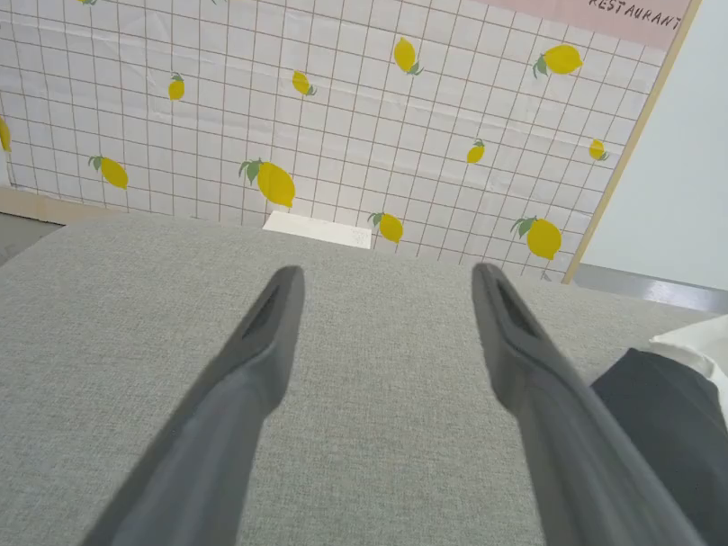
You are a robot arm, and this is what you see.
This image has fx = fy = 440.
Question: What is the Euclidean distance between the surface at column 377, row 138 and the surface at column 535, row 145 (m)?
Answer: 0.317 m

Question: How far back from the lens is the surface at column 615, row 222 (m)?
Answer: 1.144 m

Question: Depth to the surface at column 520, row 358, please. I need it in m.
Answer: 0.099 m

